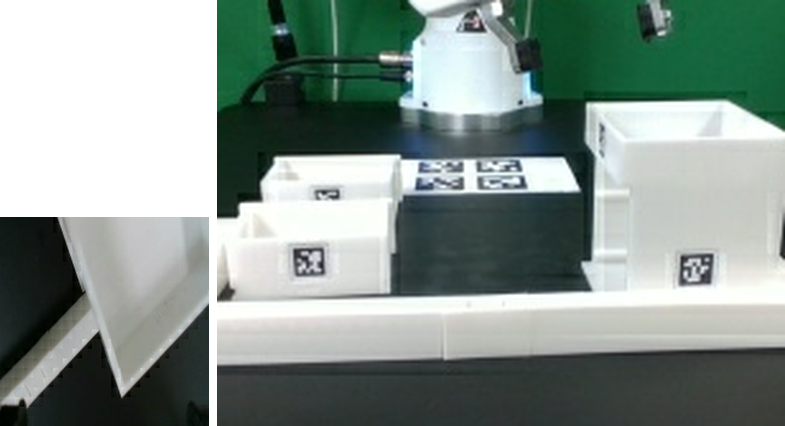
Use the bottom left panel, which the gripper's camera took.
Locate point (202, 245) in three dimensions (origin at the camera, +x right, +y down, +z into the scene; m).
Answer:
(0.081, -0.035, 0.163)

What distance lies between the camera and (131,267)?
14.6cm

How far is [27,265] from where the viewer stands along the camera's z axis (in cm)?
21.0

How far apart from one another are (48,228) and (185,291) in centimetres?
14.3

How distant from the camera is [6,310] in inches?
8.42

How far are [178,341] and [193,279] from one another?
0.167 m

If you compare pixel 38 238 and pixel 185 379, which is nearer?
pixel 38 238

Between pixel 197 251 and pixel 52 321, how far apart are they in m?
0.163

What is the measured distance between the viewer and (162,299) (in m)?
0.162

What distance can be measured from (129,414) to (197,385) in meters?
0.134

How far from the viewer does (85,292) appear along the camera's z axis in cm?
24.0

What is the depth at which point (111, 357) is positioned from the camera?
128mm

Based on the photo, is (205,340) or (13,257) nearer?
(13,257)

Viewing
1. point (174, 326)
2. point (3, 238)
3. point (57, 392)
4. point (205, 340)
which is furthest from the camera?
point (205, 340)

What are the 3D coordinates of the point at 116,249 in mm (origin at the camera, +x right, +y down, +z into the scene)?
(9, -30, 138)

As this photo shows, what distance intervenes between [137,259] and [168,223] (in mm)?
29

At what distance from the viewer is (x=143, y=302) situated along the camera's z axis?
0.514 feet

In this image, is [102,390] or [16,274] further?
[102,390]

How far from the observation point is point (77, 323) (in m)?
0.214

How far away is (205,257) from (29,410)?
227 mm

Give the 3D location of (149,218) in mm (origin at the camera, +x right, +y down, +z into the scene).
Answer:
(33, -42, 142)

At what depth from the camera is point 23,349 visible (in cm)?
23.2

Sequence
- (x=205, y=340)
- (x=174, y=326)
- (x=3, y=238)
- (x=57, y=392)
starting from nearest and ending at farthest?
(x=174, y=326) < (x=3, y=238) < (x=57, y=392) < (x=205, y=340)
